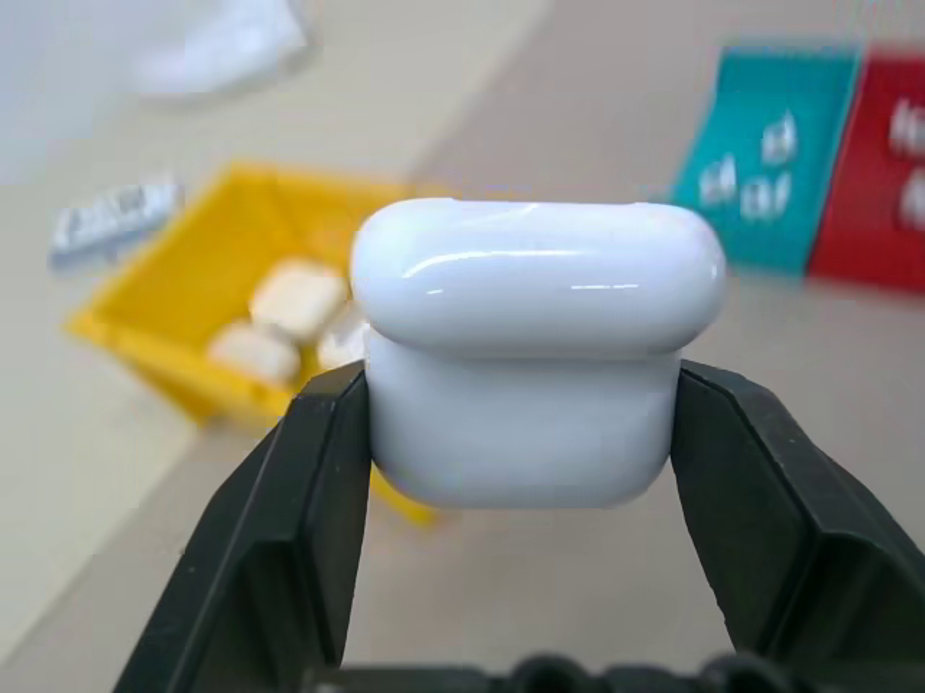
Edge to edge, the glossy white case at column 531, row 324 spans 1.9 inches.
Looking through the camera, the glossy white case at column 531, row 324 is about 3.0 inches away.
